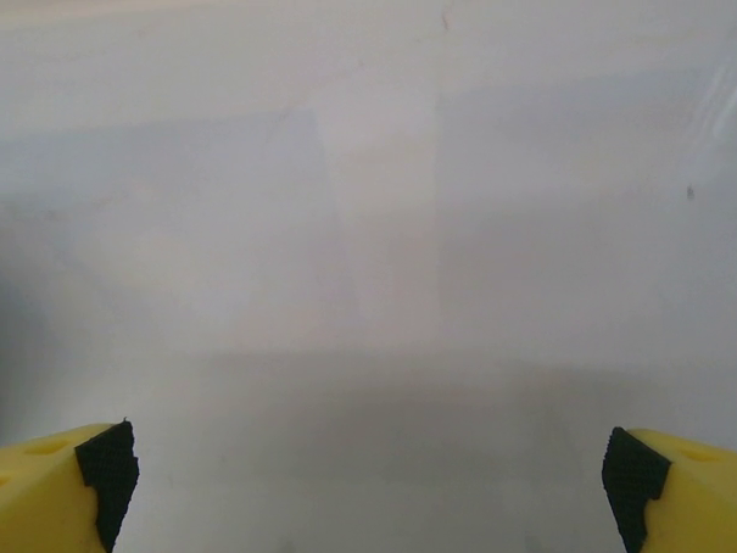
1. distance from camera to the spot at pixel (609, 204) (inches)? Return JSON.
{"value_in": 7.9}
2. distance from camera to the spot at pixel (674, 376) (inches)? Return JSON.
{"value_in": 6.0}
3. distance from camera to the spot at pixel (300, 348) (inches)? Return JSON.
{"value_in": 6.9}
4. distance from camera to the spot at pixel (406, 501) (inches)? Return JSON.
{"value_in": 5.5}
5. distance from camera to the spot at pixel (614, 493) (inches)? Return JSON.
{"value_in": 3.6}
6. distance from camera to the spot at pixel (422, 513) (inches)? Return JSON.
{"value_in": 5.4}
